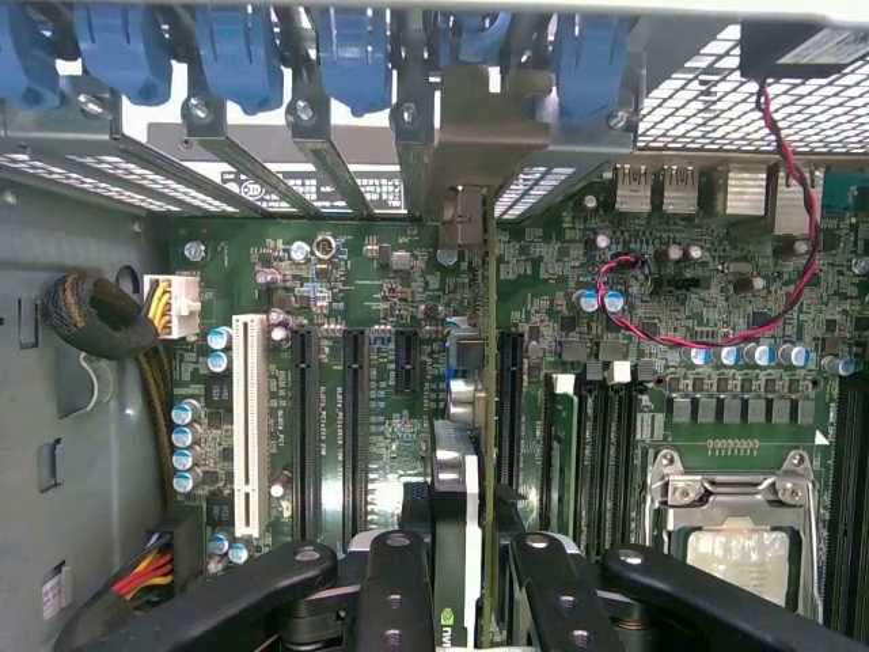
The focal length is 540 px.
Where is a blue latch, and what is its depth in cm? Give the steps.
Pixel: (355, 55)
Opposite edges: (321, 64), (388, 57)
Apparent size = √((388 - 321)² + (64 - 57)²) = 67 px
True size ≈ 1.1 cm
Distance = focal length × true size / apparent size = 540 × 1.1 / 67 = 8.9 cm
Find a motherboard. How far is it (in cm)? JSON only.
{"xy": [340, 272], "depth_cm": 21.4}
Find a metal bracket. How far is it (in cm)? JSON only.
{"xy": [462, 150], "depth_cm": 10.7}
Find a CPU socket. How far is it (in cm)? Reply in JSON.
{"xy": [739, 537], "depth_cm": 21.8}
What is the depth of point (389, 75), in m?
0.09
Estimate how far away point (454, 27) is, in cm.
9.4
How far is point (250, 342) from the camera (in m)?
0.20
